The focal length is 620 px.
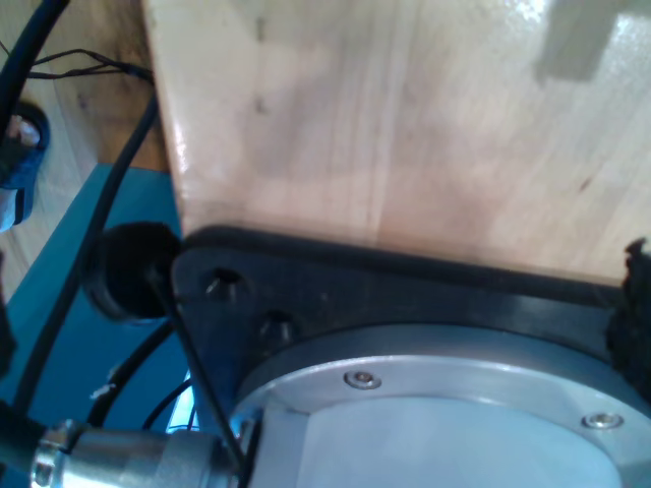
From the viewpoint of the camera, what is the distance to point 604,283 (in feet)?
0.428

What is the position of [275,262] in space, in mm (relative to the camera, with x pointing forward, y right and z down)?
(134, -10, 3)

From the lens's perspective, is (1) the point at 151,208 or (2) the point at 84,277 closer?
(2) the point at 84,277

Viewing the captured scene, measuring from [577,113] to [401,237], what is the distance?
0.138 feet

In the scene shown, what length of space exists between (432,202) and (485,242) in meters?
0.015

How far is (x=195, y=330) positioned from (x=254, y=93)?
0.072 metres

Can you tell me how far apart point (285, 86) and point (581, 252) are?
6.8cm

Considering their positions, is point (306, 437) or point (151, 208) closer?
point (306, 437)

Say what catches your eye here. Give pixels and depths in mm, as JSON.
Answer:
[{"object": "wooden tabletop", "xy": [408, 132], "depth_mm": 111}, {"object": "black base plate", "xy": [336, 285], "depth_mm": 136}]

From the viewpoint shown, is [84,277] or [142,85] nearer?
[84,277]

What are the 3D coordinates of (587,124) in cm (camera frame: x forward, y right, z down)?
(10.4, 4.4, -2.1)

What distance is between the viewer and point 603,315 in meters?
0.129

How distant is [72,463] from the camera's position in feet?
0.485

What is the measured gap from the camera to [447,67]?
0.331 feet

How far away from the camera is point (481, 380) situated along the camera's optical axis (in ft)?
0.440

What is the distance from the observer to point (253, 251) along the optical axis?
133mm

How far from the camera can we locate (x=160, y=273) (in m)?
0.151

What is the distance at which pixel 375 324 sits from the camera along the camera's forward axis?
13.5 centimetres
